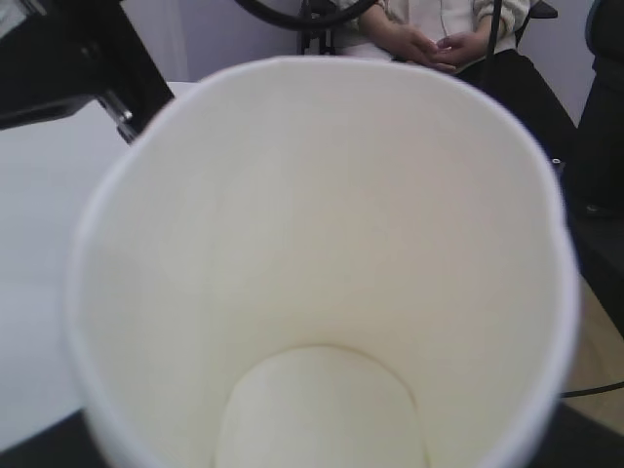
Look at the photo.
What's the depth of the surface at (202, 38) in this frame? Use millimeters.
Around 1229 millimeters
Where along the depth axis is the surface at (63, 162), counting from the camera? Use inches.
Around 19.5 inches
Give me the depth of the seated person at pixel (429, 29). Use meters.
Around 1.285 meters
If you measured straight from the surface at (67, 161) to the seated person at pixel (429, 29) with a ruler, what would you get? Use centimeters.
Around 106.5 centimeters
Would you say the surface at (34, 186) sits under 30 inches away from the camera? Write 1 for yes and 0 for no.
1
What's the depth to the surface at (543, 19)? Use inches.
Around 51.8 inches
